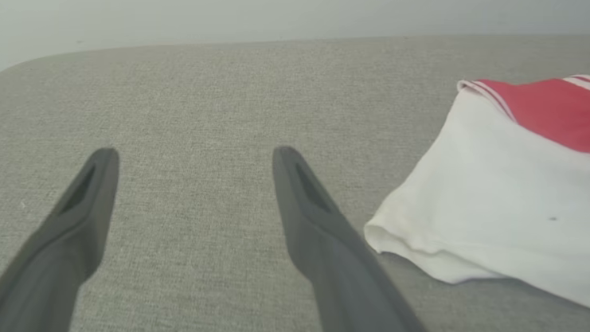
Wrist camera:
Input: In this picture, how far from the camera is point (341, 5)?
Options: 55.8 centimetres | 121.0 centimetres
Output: 55.8 centimetres
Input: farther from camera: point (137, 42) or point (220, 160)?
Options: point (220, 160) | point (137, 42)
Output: point (137, 42)
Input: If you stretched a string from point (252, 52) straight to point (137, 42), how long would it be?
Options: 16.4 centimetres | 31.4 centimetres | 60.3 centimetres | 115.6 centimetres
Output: 31.4 centimetres
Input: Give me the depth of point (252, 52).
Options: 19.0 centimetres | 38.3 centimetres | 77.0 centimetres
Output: 38.3 centimetres
